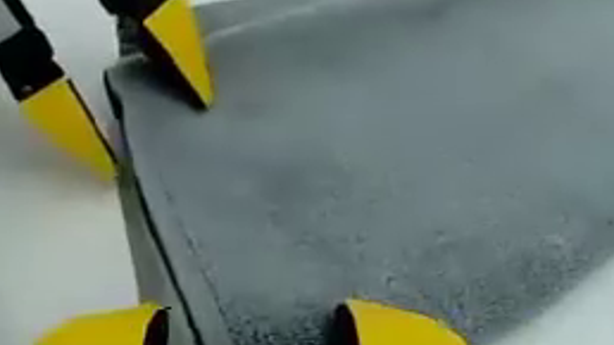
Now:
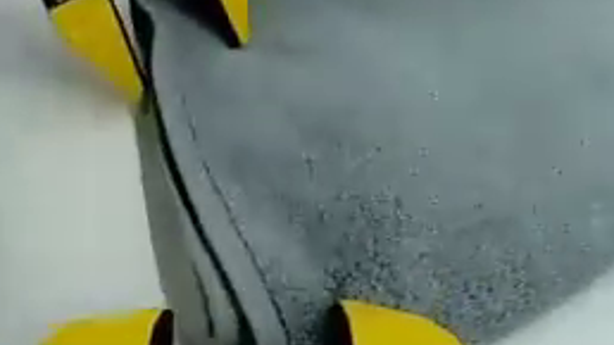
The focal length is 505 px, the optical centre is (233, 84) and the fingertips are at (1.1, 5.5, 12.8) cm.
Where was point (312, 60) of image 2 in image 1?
[276, 114]
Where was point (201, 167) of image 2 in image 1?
[178, 229]
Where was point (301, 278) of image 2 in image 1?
[280, 319]
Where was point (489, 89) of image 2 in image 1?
[454, 121]
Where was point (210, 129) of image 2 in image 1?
[184, 193]
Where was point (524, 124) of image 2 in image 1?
[490, 150]
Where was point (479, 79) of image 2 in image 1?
[444, 113]
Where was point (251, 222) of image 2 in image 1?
[225, 276]
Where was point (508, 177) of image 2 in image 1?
[472, 199]
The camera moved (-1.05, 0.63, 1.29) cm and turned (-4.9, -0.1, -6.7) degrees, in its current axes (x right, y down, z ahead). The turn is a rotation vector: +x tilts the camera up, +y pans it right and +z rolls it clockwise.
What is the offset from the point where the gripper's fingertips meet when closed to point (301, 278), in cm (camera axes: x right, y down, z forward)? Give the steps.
In image 1: (280, 319)
Lens distortion: too large to triangulate
Depth ≈ 12.9 cm
Right of the camera ≈ 1.9 cm
Down from the camera ≈ 5.3 cm
From the fingertips = (right, down, depth) - fingertips = (1.9, 5.3, 12.9) - (1.1, 5.5, 12.8) = (0.8, -0.2, 0.1) cm
Is that point where the fingertips would close? yes
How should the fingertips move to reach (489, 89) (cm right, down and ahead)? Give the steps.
In image 1: (454, 121)
Lens distortion: too large to triangulate
Depth ≈ 17.6 cm
Right of the camera ≈ 9.8 cm
Down from the camera ≈ 0.2 cm
From the fingertips = (right, down, depth) - fingertips = (9.8, 0.2, 17.6) - (1.1, 5.5, 12.8) = (8.7, -5.3, 4.8) cm
Is that point where the fingertips would close? no
